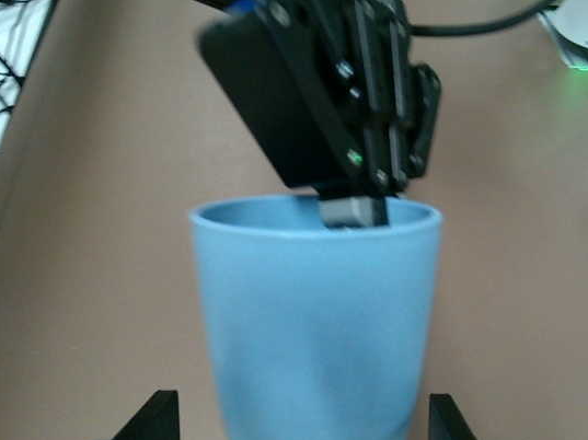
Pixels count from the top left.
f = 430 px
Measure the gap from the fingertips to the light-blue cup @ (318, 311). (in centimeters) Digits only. 4
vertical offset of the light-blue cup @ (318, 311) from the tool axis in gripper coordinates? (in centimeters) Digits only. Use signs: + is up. 3
